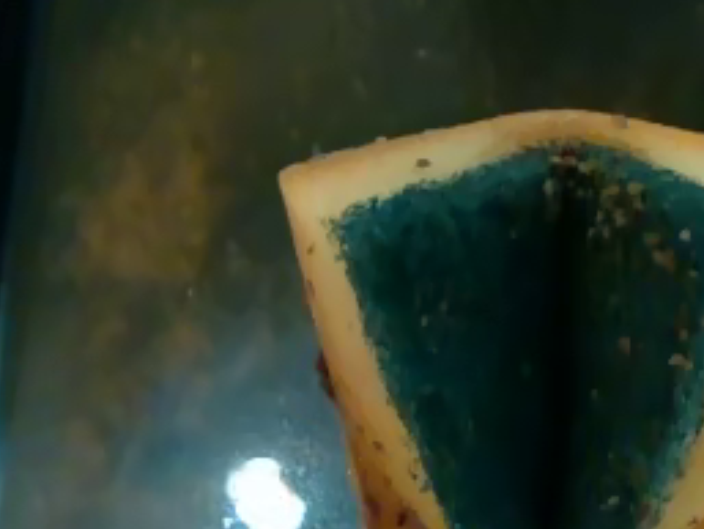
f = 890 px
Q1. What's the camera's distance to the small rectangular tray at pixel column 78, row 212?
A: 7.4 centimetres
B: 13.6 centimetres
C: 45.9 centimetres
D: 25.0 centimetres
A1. D

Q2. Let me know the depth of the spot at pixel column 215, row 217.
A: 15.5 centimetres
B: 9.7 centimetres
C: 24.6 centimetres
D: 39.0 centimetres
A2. C

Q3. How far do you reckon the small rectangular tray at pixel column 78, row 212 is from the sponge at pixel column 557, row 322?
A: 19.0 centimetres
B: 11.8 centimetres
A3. A

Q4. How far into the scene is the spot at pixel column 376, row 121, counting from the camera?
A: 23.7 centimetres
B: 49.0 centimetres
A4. A

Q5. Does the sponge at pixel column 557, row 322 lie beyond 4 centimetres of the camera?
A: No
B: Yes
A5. B

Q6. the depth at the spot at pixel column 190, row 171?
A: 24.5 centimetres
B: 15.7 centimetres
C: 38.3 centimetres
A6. A

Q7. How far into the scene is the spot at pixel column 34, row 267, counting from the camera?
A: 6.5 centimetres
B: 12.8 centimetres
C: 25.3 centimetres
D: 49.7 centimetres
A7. C

